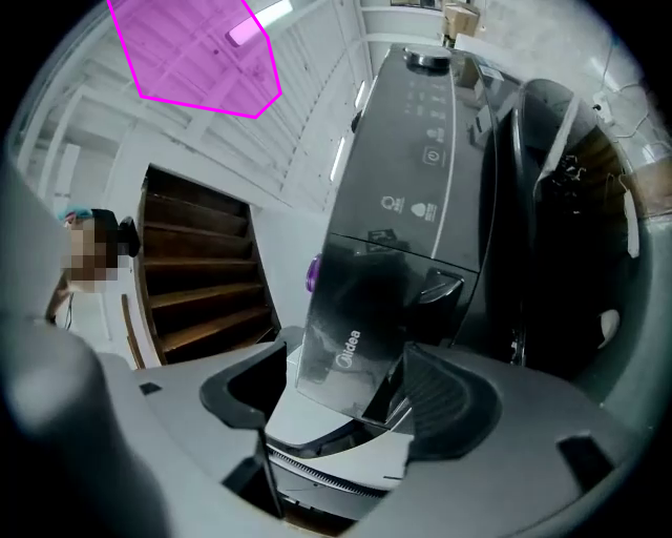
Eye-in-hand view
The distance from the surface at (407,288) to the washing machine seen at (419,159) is eleven centimetres.
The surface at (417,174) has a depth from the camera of eleven centimetres.
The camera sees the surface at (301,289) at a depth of one hundred sixty-eight centimetres.
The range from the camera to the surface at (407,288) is twelve centimetres.
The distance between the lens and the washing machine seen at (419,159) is eleven centimetres.
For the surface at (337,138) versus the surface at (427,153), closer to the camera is the surface at (427,153).
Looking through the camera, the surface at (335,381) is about fifteen centimetres away.
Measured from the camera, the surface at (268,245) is one hundred seventy-seven centimetres away.
